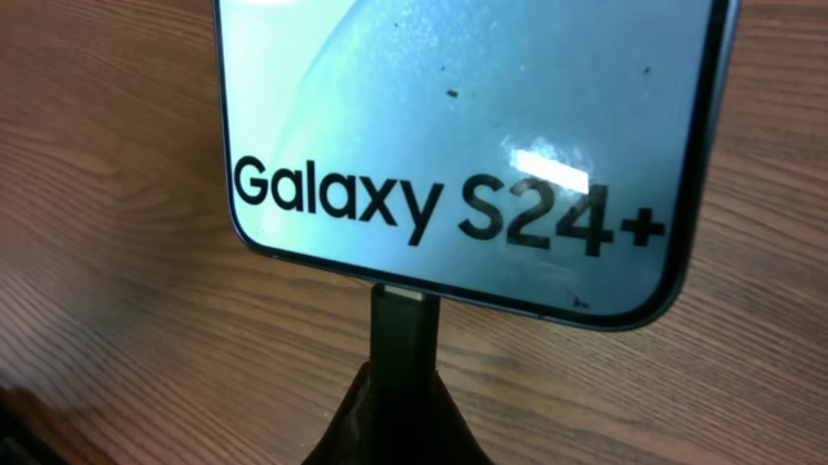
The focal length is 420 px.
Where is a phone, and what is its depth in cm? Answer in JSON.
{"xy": [470, 136], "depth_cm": 5.6}
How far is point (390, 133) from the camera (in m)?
0.061
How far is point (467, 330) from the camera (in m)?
0.254
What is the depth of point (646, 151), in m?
0.049
